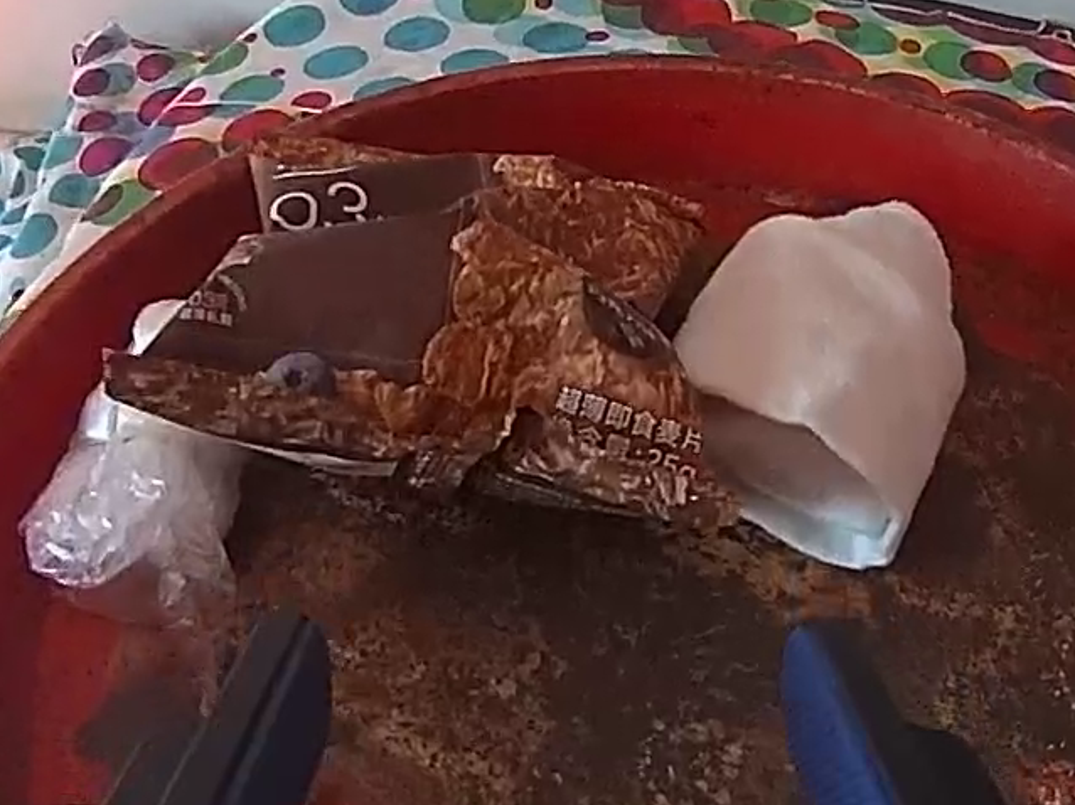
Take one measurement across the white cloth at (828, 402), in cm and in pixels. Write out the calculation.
Physical size ~ 7.5 cm
Edge pixels: (799, 218), (855, 567)
Size in the image = sqrt((855 - 799)**2 + (567 - 218)**2) = 353 px
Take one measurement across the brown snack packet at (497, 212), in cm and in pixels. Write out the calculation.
Physical size ~ 10.5 cm
Edge pixels: (251, 161), (693, 254)
Size in the image = sqrt((693 - 251)**2 + (254 - 161)**2) = 452 px
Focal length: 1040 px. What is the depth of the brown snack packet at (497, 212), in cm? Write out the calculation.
Distance from the camera = focal length * physical size / size in the image = 1040 * 10.5 / 452 = 24.2 cm
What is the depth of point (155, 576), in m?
0.188
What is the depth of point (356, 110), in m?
0.276
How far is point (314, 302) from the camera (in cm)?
18.7
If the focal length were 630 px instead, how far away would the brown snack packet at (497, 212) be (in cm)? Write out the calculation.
Distance from the camera = focal length * physical size / size in the image = 630 * 10.5 / 452 = 14.6 cm
